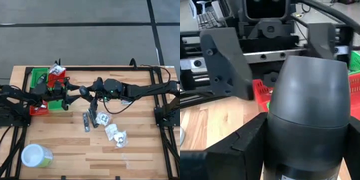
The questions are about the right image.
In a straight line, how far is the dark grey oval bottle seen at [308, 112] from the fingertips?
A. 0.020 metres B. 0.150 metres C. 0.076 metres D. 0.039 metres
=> D
